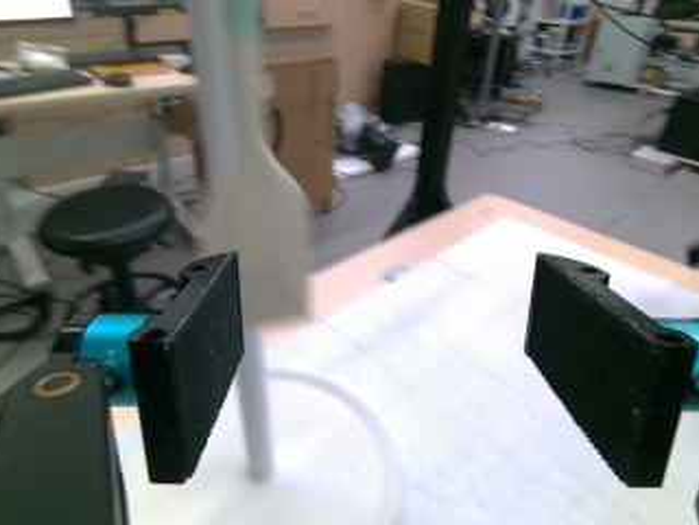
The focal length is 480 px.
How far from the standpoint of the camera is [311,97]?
1.85 metres

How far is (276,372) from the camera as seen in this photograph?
0.43m

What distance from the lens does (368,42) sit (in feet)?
10.57

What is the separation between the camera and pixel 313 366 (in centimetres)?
45.9

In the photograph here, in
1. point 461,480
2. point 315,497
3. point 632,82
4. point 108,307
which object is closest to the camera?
point 315,497

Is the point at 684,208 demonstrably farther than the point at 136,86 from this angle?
Yes

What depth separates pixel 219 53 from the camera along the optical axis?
0.666 ft

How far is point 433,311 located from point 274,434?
242 mm

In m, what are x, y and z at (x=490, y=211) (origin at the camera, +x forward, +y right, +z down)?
(0.810, 0.239, -0.087)

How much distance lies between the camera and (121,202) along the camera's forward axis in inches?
46.30

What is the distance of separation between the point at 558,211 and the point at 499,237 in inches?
75.23

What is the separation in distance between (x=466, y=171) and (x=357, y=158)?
65.1 centimetres

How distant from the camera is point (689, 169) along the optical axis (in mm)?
3033

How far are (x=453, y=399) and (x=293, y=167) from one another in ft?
5.26

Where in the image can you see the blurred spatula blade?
[261, 239]

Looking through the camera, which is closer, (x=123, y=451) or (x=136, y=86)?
(x=123, y=451)

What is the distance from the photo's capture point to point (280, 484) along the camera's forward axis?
13.50 inches

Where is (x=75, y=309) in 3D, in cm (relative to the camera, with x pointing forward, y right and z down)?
(133.4, -78.4, 13.4)
